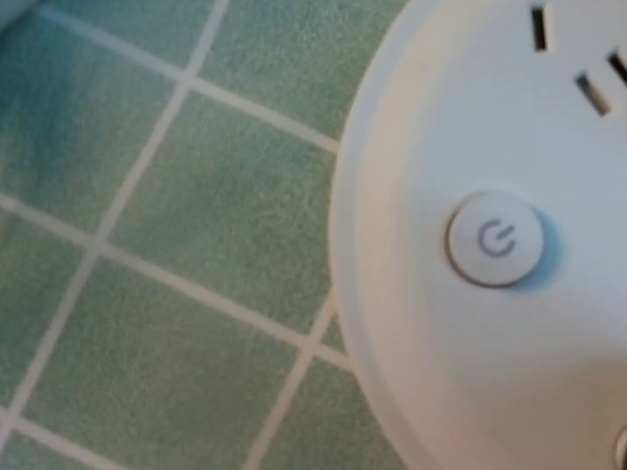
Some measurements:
So how far away from us is the spot at pixel (617,144) in this picture?
A) 2.9 in B) 1.7 in C) 4.9 in
Answer: C
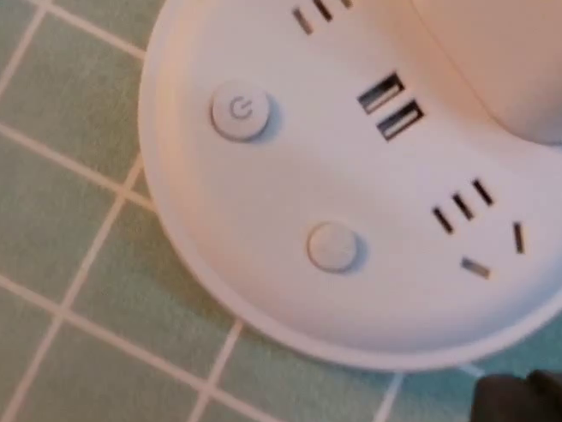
So how far away from us is the spot at pixel (218,235) in this picture?
A) 12.2 in B) 7.8 in C) 3.2 in D) 5.0 in
Answer: B
